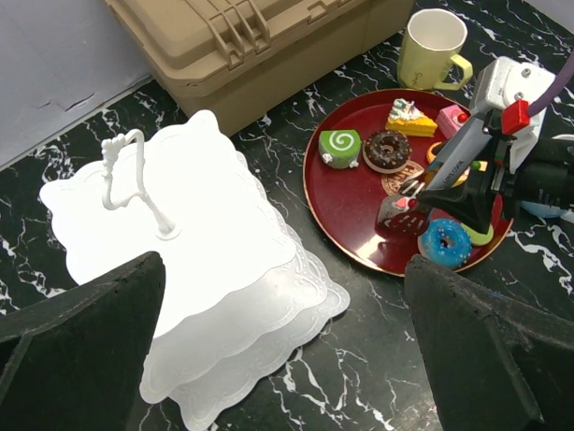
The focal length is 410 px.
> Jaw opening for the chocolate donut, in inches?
2.6 inches
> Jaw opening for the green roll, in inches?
2.3 inches
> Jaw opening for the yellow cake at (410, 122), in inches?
1.7 inches
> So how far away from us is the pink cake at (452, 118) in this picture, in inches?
23.4 inches
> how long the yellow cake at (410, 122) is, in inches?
2.9 inches
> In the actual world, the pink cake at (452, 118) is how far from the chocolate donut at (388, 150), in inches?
4.2 inches
